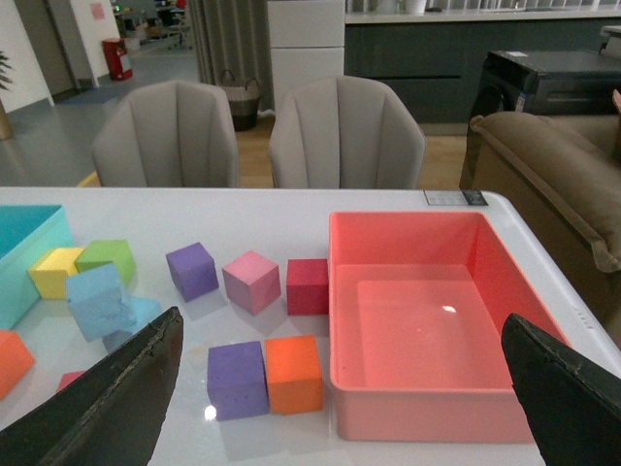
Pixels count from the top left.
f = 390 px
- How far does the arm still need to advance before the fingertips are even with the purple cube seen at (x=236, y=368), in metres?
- about 0.222 m
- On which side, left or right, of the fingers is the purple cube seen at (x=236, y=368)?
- left
